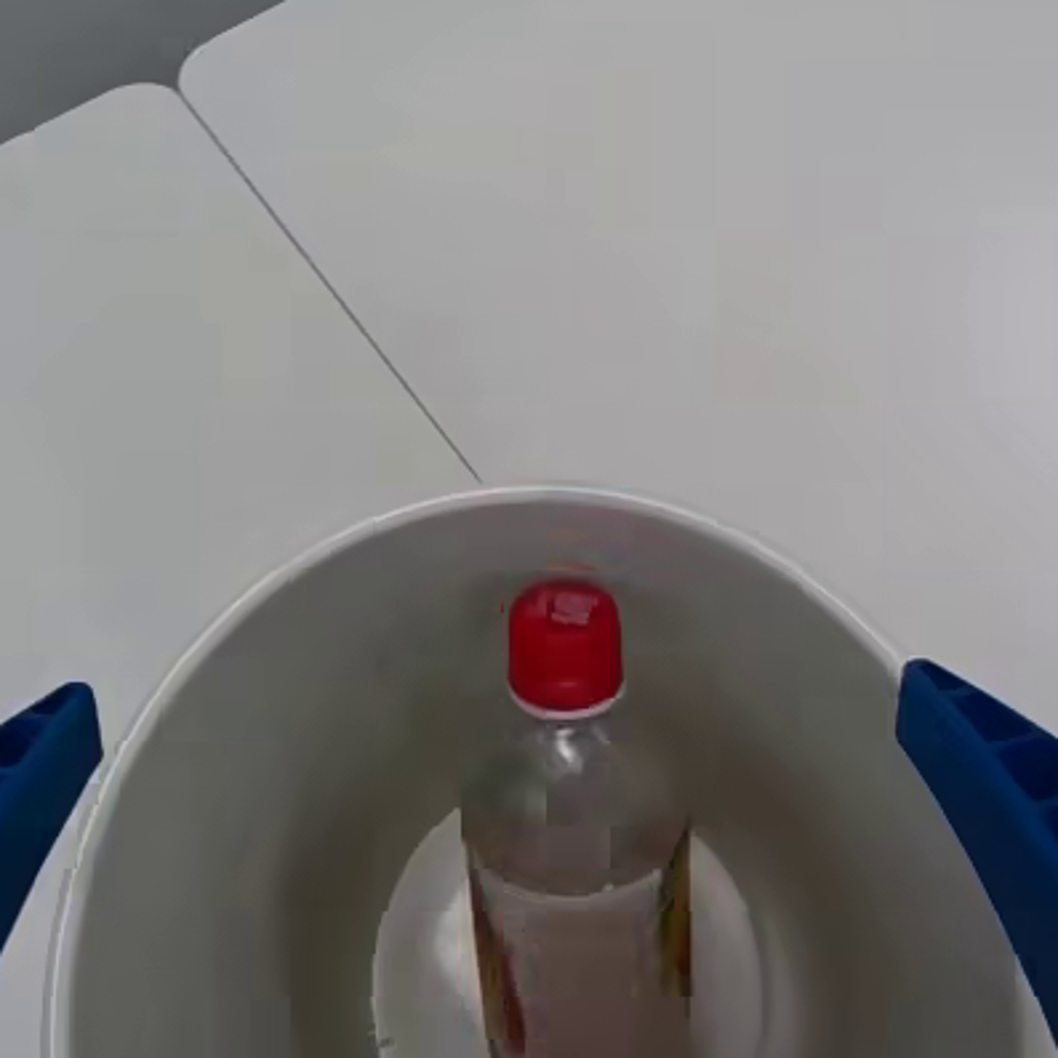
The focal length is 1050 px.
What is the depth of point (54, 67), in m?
1.52
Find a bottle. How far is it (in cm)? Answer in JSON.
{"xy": [576, 859], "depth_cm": 27.9}
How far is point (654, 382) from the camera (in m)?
0.55
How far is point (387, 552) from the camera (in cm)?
28.0
